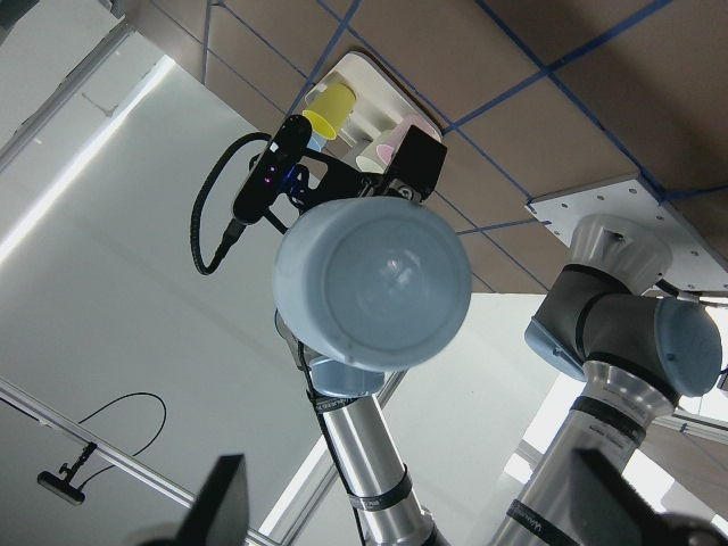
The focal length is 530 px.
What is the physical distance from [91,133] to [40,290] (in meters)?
0.73

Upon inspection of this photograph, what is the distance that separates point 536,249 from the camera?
3.565ft

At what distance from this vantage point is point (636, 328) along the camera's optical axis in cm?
65.4

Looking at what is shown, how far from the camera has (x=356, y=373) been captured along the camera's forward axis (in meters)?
0.48

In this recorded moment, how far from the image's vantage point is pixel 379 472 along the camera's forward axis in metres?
0.64

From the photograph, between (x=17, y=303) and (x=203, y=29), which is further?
(x=17, y=303)

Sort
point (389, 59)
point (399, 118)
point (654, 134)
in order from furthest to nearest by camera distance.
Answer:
1. point (399, 118)
2. point (389, 59)
3. point (654, 134)

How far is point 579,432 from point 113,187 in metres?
2.31

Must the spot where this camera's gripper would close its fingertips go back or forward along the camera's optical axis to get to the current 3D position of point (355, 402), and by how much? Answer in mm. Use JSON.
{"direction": "forward", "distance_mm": 459}

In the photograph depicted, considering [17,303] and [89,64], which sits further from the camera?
[17,303]

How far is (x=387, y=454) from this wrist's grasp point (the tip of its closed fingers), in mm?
512

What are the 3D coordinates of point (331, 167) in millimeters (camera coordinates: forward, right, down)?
(367, -27, -71)

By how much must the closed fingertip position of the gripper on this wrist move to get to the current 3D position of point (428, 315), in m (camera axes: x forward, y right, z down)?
(0.021, 0.009, -0.044)

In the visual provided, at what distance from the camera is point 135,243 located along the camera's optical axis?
240.1 centimetres

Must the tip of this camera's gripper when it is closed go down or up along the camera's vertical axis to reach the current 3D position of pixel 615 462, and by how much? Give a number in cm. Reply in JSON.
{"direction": "down", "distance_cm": 17.1}

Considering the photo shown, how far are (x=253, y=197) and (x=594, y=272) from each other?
602mm

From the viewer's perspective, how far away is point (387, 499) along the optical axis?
643mm

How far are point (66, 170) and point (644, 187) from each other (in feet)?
7.79

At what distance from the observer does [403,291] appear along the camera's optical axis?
179 mm

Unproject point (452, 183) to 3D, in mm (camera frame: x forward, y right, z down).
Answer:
(1063, 164, -174)

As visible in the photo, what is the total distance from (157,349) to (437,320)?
2475 millimetres

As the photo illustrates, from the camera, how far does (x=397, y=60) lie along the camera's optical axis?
81.8 centimetres

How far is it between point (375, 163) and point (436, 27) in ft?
1.03

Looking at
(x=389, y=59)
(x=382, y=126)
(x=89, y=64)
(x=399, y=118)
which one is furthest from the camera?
(x=89, y=64)

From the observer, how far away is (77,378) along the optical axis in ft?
7.62

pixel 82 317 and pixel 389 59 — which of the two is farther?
pixel 82 317

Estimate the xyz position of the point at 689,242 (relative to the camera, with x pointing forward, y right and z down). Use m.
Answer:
(0.757, 0.461, -0.039)
